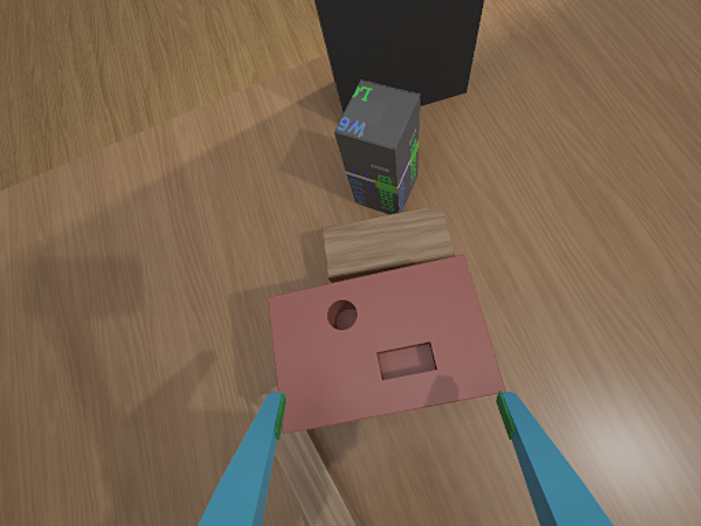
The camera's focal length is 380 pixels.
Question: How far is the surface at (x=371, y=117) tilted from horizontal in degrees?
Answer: 0°

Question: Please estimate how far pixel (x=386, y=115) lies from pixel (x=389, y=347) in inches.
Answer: 5 inches

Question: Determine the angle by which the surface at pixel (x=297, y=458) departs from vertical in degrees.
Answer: 90°

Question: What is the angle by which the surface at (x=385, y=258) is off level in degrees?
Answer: 1°

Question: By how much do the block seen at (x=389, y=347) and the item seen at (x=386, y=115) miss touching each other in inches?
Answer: 2 inches

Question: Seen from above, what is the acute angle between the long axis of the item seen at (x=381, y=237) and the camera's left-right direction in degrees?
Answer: 8°

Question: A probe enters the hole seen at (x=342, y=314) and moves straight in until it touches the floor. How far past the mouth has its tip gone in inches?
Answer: 1 inch

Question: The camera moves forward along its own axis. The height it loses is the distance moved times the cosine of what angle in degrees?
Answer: 20°

